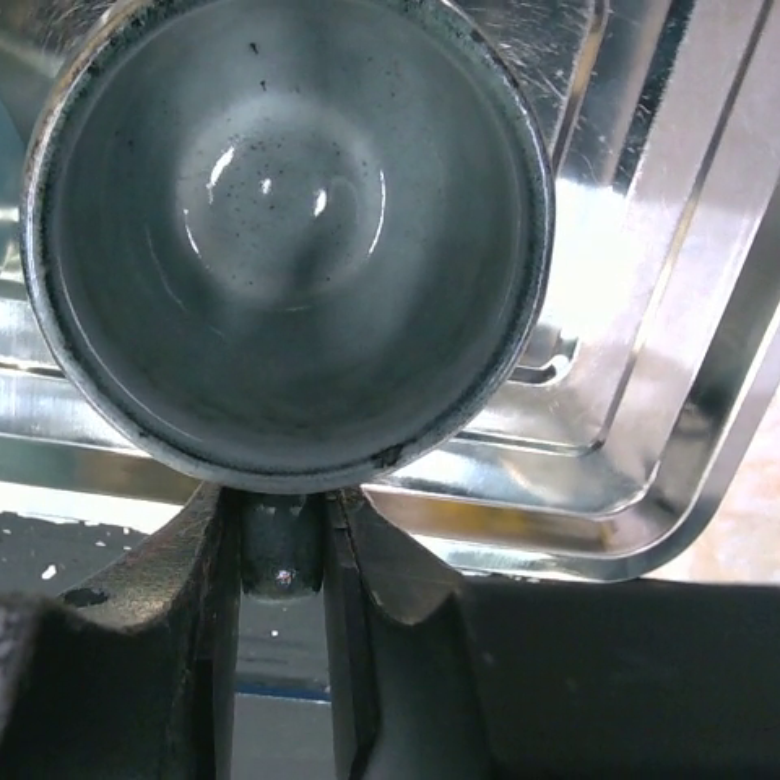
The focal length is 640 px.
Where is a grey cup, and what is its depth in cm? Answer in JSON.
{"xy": [290, 199], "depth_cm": 13.7}
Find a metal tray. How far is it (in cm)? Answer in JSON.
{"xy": [683, 106], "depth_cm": 17.3}
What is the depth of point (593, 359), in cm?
19.8
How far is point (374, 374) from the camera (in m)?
0.125
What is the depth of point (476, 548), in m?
0.212
